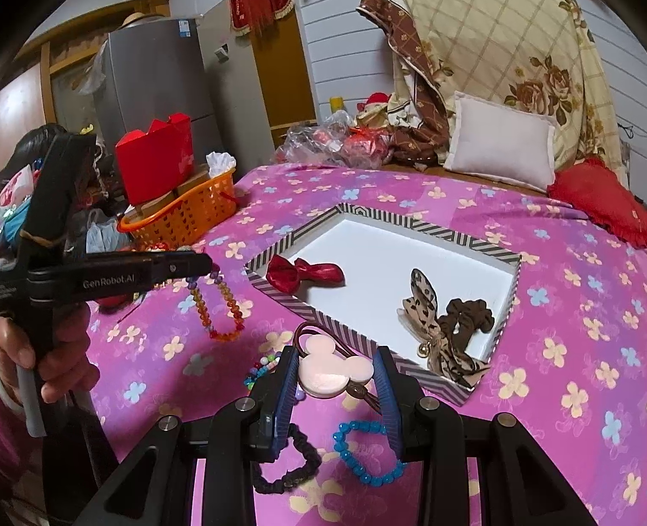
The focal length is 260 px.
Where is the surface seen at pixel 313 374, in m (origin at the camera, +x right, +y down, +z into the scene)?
(-0.005, 0.049, 0.108)

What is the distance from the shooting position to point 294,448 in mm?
186

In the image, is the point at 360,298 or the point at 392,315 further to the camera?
the point at 360,298

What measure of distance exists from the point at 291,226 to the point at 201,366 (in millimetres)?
332

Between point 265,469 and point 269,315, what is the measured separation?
19.4 centimetres

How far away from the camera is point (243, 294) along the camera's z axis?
378 mm

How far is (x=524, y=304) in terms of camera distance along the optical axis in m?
0.263

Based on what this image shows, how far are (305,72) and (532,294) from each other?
4.465ft

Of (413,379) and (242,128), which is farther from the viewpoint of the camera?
(242,128)

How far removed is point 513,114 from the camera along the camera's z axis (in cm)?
66.7

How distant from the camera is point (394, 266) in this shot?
36.3 cm

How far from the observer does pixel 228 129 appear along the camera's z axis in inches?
61.16

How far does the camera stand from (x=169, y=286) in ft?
1.439

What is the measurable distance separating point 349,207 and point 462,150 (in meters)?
0.595

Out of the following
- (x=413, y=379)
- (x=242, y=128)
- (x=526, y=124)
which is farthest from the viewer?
(x=242, y=128)

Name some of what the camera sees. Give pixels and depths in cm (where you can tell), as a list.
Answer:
- multicoloured bead bracelet (261, 369)
- pink mouse-head hair tie (335, 375)
- black scrunchie (291, 466): 17.2 cm
- orange basket (189, 211): 54.3 cm
- brown scrunchie (469, 322): 23.1 cm
- blue bead bracelet (367, 458)

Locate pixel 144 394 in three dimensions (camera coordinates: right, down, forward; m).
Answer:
(-0.234, 0.161, 0.248)

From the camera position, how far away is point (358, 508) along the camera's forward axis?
0.438ft
